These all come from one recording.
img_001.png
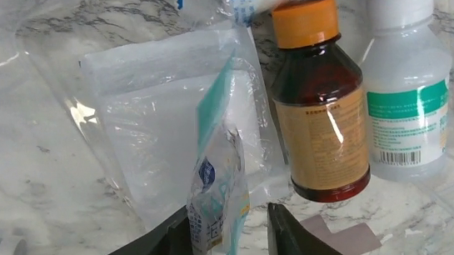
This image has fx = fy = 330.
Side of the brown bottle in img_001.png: right.
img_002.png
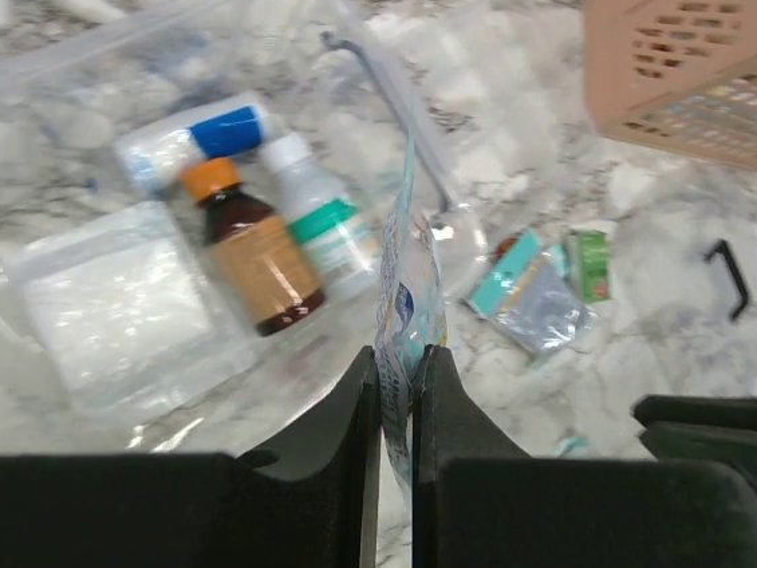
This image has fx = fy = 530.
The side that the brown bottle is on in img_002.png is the left.
